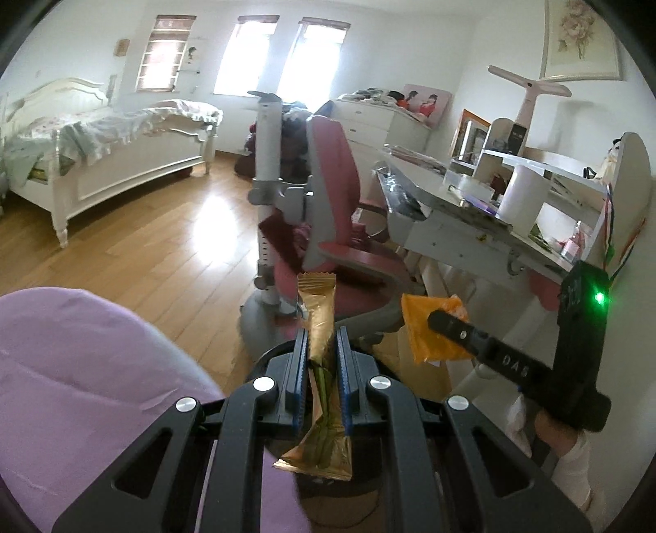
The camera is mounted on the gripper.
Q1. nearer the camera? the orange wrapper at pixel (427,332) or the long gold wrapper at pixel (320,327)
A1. the long gold wrapper

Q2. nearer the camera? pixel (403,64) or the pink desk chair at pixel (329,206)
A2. the pink desk chair at pixel (329,206)

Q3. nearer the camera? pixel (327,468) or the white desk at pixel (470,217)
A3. pixel (327,468)

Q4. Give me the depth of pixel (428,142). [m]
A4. Roughly 2.098 m from the viewpoint.

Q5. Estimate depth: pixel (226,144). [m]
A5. The depth is 3.105 m.

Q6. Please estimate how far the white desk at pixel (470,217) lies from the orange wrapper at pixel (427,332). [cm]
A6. 17.8 cm or so.

